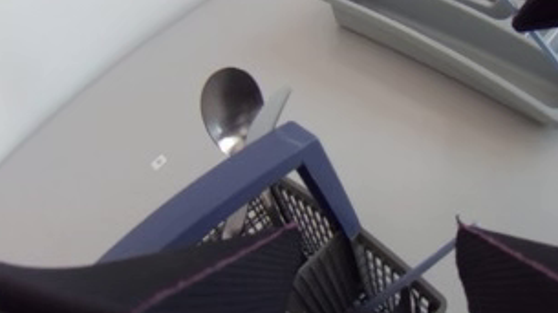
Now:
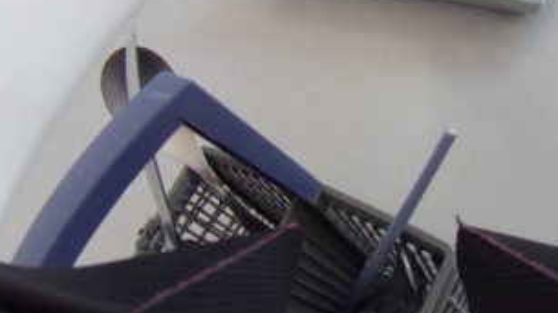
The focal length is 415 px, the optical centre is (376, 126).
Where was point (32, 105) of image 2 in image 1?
[80, 56]
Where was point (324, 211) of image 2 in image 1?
[355, 247]
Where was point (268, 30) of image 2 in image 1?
[324, 70]
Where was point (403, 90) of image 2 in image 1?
[430, 164]
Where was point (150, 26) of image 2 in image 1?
[214, 25]
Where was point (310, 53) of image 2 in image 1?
[357, 105]
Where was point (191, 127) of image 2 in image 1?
[307, 172]
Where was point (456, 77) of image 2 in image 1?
[477, 166]
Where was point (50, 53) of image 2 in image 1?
[112, 16]
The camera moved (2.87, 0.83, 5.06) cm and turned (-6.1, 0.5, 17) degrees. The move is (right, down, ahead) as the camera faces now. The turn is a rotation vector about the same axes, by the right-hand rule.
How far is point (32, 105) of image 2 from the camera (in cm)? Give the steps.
Same point in image 1: (80, 56)
Lens distortion: too large to triangulate
Depth by eye ≈ 46.8 cm
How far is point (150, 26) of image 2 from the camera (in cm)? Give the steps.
Same point in image 1: (214, 25)
Lens distortion: too large to triangulate
Depth by eye ≈ 54.0 cm
